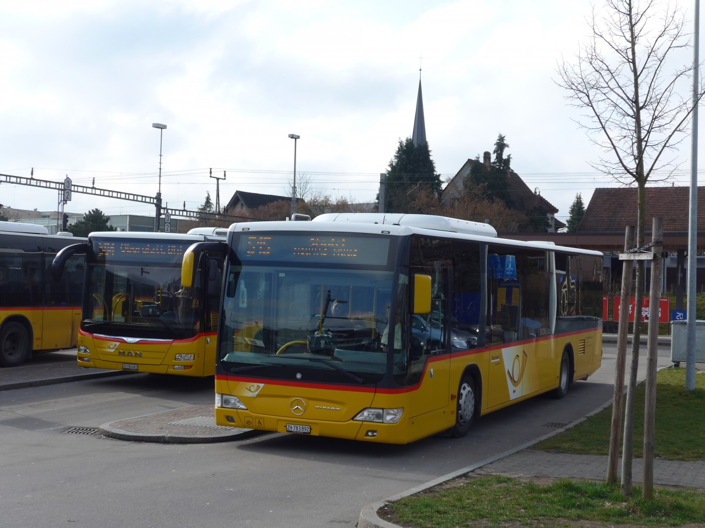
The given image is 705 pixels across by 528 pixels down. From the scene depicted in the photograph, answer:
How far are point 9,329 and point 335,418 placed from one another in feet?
35.2

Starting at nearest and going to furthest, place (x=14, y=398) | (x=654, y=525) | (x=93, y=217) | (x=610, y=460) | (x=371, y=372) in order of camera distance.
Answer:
(x=654, y=525) < (x=610, y=460) < (x=371, y=372) < (x=14, y=398) < (x=93, y=217)

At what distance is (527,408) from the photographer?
14.6 metres

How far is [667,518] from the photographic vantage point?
21.0 ft

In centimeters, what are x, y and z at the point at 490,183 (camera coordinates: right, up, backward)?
(1216, 705, -7031)

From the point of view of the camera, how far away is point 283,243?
991 centimetres

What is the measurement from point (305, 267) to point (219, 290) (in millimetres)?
4490

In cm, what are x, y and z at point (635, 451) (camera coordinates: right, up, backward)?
(349, -231, -985)

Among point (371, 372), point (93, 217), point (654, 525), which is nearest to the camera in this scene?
point (654, 525)

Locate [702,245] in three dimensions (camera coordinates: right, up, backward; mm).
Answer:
(19445, 1027, -44406)

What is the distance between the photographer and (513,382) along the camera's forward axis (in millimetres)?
12742

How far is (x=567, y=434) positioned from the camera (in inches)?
436

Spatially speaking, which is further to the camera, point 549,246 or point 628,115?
point 549,246

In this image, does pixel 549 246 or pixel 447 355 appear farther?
pixel 549 246

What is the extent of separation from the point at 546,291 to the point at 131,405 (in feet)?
24.6

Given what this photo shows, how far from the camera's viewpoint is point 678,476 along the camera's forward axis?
27.9ft

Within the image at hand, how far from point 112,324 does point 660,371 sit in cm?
1342

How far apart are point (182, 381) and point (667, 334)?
29927mm

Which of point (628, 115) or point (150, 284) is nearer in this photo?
point (628, 115)

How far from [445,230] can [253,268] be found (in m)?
2.98

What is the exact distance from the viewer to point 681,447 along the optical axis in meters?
10.2

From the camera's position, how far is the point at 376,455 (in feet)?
31.9

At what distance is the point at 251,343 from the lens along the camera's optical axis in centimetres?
977
